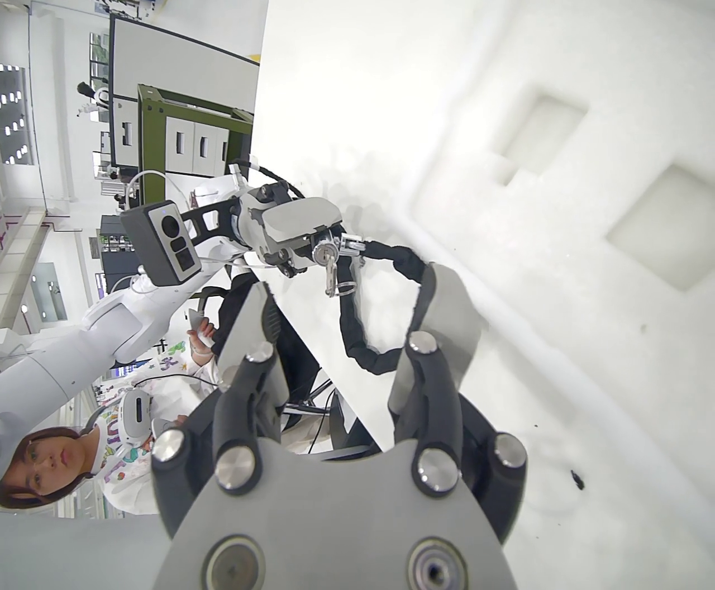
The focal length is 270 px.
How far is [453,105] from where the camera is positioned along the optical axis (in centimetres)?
18.6

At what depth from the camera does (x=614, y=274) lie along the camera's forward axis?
0.439 feet

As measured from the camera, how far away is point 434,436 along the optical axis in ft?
0.20

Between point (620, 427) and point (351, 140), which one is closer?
point (620, 427)

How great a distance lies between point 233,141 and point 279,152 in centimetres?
76.7

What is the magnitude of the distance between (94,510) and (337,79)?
6255 mm

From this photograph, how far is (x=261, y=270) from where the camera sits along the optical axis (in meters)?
0.60

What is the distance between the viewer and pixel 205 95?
1.45m

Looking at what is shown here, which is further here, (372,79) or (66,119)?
(66,119)

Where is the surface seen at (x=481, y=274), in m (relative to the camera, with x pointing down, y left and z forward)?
(-0.007, -0.095, 0.189)

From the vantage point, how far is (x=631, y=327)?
129mm

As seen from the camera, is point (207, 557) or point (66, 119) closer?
point (207, 557)

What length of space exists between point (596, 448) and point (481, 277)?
150 millimetres

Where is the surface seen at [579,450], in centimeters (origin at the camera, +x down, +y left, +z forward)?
(12.4, -17.3, 18.2)

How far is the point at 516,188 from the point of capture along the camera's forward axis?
0.17m

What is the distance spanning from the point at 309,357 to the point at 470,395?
532 mm

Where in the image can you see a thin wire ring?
(346, 288)

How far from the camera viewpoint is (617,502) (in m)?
0.16
